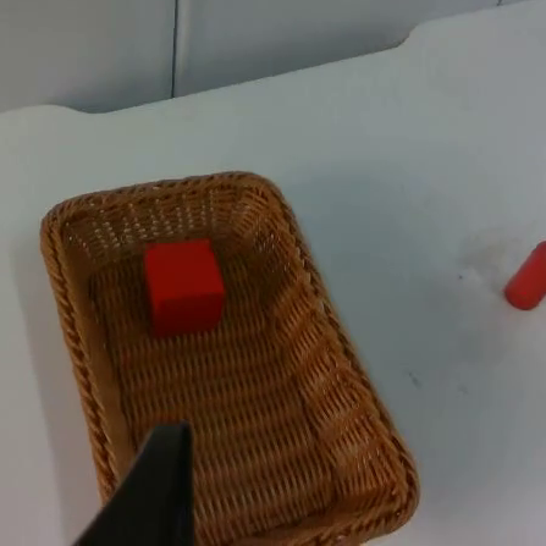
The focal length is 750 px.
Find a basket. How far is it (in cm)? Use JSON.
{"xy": [359, 413], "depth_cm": 49.3}
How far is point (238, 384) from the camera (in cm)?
53.8
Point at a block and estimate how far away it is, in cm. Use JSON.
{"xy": [183, 285], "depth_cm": 52.0}
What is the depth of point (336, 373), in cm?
51.0
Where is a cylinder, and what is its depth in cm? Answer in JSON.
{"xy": [536, 275], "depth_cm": 58.3}
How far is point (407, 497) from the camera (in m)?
0.454
